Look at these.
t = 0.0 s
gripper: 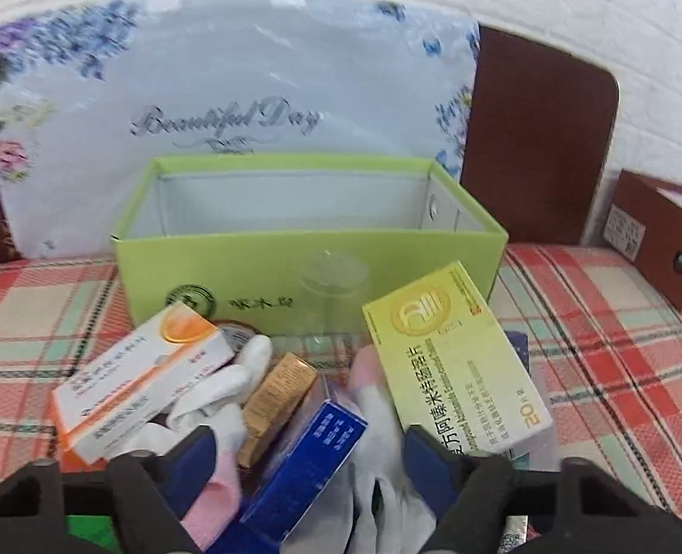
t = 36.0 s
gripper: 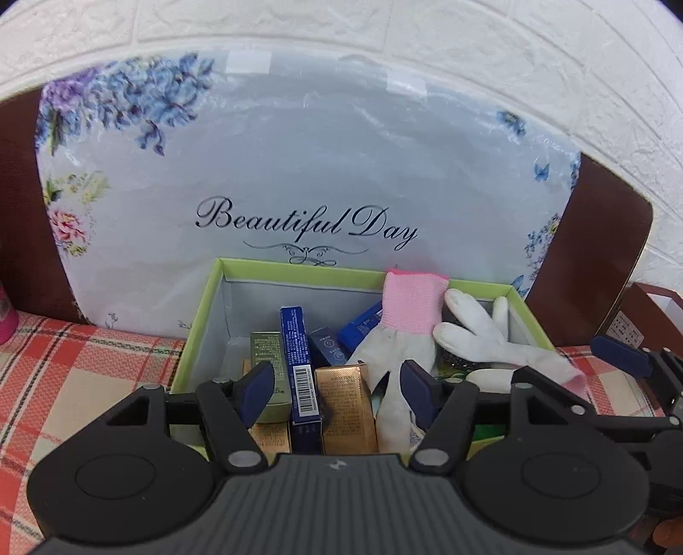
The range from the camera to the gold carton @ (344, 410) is 0.193 meters.
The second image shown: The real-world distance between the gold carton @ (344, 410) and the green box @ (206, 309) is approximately 0.114 meters.
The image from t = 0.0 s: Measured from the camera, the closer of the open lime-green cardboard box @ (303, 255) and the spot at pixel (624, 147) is the open lime-green cardboard box @ (303, 255).
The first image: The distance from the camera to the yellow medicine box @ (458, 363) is 0.214 meters.
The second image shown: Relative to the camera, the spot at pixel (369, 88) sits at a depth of 0.181 meters.
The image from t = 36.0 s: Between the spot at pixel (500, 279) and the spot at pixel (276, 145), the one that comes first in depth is the spot at pixel (276, 145).
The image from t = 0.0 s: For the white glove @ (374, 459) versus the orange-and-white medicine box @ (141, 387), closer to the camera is the white glove.
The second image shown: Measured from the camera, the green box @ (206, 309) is 0.204 meters away.
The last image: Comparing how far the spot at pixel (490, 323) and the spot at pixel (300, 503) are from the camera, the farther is the spot at pixel (490, 323).
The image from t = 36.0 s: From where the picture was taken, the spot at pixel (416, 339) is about 0.229 meters away.
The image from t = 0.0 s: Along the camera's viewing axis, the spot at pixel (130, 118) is 0.358 meters out.
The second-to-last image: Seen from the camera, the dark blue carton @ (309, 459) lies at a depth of 0.143 meters.
